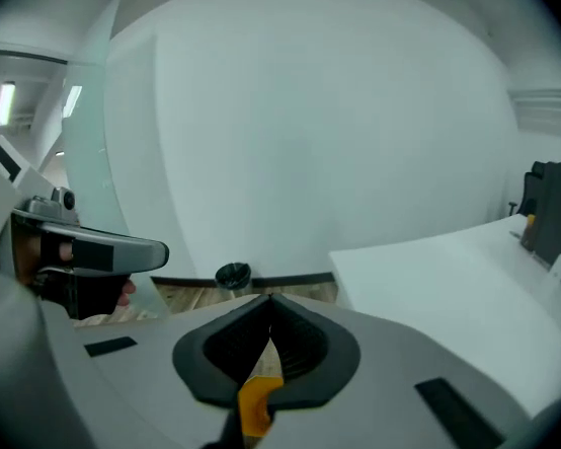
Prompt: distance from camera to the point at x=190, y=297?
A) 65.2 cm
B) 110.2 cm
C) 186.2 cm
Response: B

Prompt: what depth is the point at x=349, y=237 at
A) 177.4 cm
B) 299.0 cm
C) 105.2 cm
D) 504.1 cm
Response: C

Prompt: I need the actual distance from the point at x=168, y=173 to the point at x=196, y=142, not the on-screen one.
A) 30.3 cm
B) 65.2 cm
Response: A

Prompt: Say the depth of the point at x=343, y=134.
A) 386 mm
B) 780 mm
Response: B

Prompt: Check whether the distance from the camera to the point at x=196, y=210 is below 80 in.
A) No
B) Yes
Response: B

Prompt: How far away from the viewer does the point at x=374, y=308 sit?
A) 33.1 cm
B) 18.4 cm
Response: B

